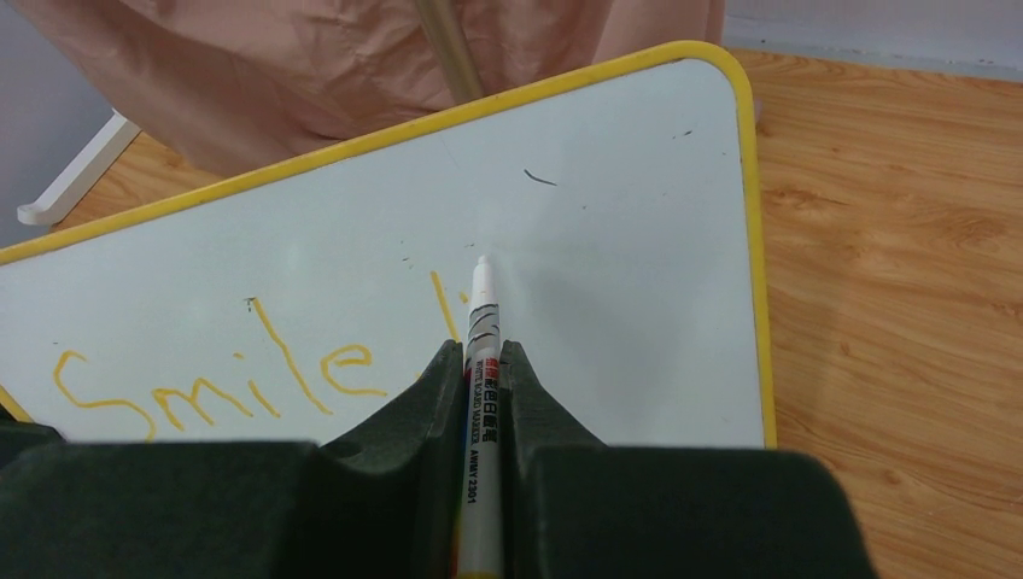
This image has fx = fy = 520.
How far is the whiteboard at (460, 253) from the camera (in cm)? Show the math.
Actual size ≈ 28.3 cm
Endpoints: (42, 253), (749, 253)
Size in the image = 749 - 42 = 707 px
Distance = focal length * actual size / size in the image = 520 * 28.3 / 707 = 20.8 cm
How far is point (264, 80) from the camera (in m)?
0.395
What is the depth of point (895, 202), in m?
0.386
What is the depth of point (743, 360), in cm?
21.9
